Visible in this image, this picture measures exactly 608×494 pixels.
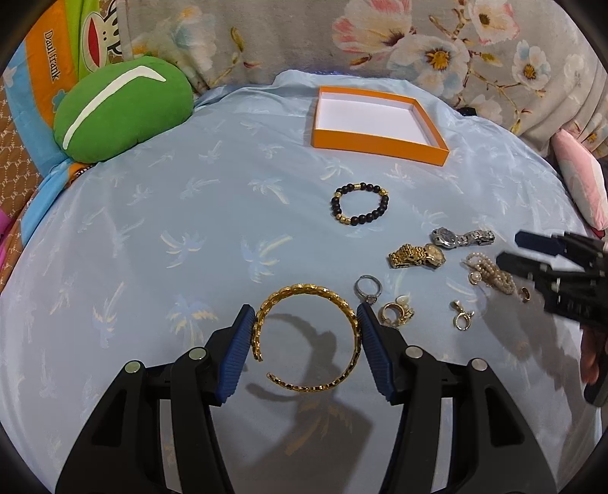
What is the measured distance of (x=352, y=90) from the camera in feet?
1.301

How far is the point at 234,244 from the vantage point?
193 mm

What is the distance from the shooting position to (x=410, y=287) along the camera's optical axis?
16.8 cm

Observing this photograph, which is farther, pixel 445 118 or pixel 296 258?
pixel 445 118

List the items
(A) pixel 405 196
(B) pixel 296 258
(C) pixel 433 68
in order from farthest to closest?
(C) pixel 433 68
(A) pixel 405 196
(B) pixel 296 258

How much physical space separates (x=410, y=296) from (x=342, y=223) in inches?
3.54

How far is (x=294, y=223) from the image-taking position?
0.210m

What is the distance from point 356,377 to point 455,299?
0.104 metres

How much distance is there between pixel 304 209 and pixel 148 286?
0.522 feet

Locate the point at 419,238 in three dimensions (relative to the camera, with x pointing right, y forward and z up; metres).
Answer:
(0.110, 0.203, 0.008)

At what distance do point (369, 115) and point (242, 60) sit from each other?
33.4cm

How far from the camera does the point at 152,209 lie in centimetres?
22.1

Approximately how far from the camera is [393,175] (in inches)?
10.78

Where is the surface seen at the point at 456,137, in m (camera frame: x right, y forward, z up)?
(0.303, 0.355, 0.217)

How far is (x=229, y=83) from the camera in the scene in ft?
1.516

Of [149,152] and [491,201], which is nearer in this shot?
[491,201]

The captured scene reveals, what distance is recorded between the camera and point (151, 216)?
21.5 centimetres

